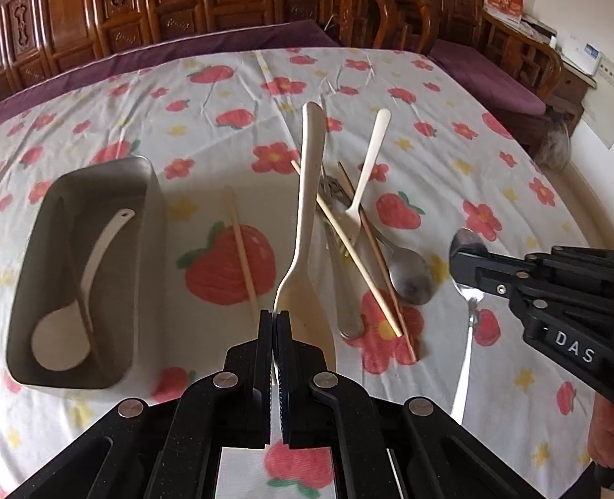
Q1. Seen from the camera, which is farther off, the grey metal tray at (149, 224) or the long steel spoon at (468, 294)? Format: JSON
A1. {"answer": "grey metal tray"}

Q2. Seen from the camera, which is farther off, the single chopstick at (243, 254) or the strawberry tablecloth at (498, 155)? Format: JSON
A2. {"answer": "strawberry tablecloth"}

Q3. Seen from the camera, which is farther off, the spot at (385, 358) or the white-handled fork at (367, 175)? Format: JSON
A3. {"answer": "white-handled fork at (367, 175)"}

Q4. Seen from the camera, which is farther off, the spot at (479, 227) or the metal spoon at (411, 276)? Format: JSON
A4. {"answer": "spot at (479, 227)"}

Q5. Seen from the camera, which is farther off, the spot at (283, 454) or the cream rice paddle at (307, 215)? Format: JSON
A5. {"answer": "spot at (283, 454)"}

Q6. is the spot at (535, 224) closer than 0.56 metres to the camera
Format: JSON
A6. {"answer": true}

